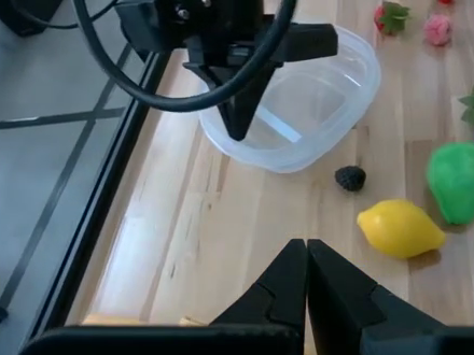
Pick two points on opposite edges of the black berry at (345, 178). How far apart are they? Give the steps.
True span ≈ 2.7 cm
Edge pixels: (335, 178), (365, 178)
Span in the image = 365 - 335 = 30 px
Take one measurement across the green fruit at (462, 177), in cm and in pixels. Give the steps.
True span ≈ 6.1 cm
Edge pixels: (462, 143), (462, 224)
Span in the image = 224 - 143 = 81 px
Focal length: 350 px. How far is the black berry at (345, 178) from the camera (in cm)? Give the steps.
Distance from the camera = focal length * true span / span in the image = 350 * 2.7 / 30 = 31.5 cm
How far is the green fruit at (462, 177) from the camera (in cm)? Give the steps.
Distance from the camera = focal length * true span / span in the image = 350 * 6.1 / 81 = 26.4 cm
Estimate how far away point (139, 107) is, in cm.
46.5
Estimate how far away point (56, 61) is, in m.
2.742
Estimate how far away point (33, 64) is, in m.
2.855
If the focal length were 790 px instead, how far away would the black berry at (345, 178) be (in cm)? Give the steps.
Distance from the camera = focal length * true span / span in the image = 790 * 2.7 / 30 = 71.1 cm
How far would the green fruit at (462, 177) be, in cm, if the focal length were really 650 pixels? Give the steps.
Distance from the camera = focal length * true span / span in the image = 650 * 6.1 / 81 = 49.0 cm
